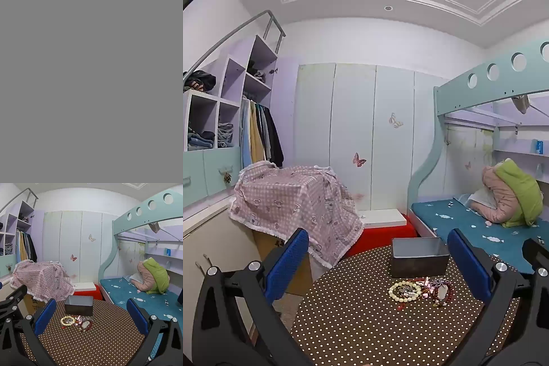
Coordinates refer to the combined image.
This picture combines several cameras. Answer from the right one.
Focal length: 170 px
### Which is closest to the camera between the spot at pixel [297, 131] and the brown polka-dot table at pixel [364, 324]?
The brown polka-dot table at pixel [364, 324]

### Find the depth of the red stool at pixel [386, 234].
54.7 inches

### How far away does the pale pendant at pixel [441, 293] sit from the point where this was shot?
11.8 inches

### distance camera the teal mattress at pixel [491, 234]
39.0 inches

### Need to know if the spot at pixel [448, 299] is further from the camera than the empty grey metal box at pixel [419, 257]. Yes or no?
No

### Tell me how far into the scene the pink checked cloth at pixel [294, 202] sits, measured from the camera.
32.9 inches

